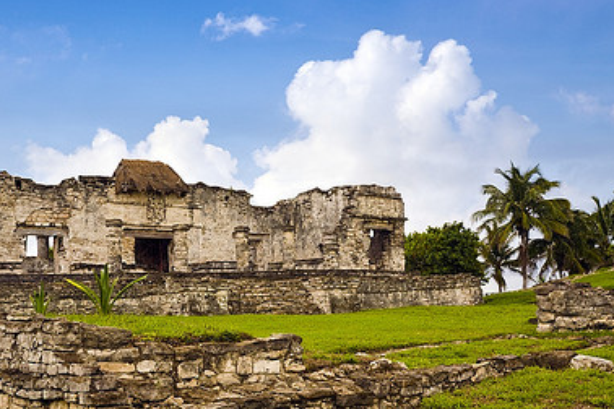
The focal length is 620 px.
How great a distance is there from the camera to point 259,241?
27587mm

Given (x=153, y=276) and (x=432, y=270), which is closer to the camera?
(x=153, y=276)

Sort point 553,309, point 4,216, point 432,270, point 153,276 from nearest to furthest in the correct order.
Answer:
1. point 553,309
2. point 153,276
3. point 4,216
4. point 432,270

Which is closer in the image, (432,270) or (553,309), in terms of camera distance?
(553,309)

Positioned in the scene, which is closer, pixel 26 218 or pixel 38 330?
pixel 38 330

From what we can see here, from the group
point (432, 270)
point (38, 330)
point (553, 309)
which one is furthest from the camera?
point (432, 270)

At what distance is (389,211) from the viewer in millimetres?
27149

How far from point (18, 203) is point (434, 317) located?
15.1 m

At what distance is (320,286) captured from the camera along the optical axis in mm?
17702

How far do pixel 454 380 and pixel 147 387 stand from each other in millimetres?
3720

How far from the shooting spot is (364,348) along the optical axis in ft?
30.2

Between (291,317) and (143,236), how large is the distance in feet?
36.9

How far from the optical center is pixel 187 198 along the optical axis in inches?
991

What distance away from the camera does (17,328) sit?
564 cm

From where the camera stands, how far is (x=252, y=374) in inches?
231

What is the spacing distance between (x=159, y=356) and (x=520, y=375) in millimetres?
4492

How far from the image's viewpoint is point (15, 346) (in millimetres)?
5640

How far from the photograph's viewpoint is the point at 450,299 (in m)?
20.7

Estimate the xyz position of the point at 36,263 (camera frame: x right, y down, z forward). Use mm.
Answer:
(-10011, 2194, 22295)

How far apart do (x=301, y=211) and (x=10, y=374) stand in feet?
74.5

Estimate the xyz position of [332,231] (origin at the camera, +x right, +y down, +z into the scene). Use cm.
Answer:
(102, 114, 2615)

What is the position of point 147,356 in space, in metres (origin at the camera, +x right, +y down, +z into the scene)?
(-1.38, 1.32, 5.24)

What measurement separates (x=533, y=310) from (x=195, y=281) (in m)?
9.10
